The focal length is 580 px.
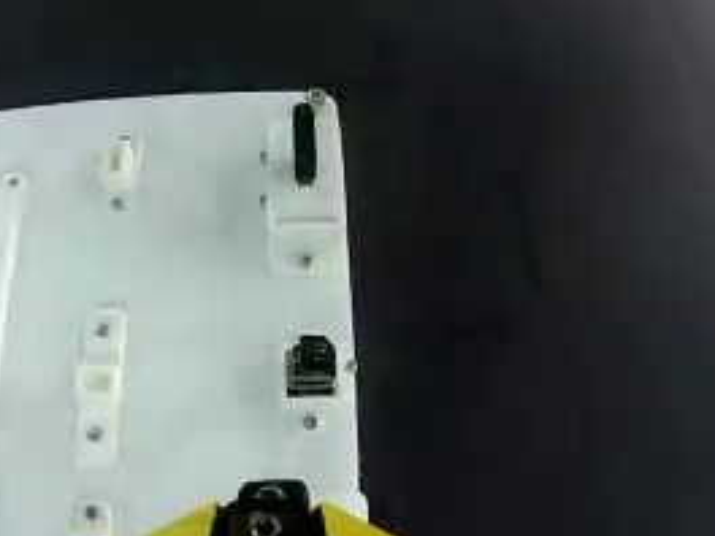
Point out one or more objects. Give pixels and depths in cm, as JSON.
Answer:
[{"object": "board", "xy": [193, 253], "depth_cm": 22.0}, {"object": "slot socket", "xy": [301, 147], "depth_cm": 19.6}, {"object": "small dark socket", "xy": [312, 364], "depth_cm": 17.9}]

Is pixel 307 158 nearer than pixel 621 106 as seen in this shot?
Yes

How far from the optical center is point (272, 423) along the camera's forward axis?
19.8 cm

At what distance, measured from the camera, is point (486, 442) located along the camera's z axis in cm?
21.2

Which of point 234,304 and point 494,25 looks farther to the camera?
point 494,25

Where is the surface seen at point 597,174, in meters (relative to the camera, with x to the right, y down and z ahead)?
(0.122, -0.048, 0.272)

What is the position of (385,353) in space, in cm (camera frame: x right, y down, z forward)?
(1.1, 3.3, 22.1)

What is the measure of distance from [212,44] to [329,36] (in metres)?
0.061

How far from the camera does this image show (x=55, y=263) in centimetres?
21.1

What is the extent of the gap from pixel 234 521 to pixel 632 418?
0.627 feet

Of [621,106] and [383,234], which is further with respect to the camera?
[621,106]

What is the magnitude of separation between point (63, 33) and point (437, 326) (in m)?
0.252

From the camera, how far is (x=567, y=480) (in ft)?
0.687

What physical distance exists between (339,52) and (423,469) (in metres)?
0.204

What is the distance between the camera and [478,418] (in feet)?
0.707

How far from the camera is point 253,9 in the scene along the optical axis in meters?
0.289

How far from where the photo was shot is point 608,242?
256 millimetres

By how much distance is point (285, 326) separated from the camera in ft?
0.697
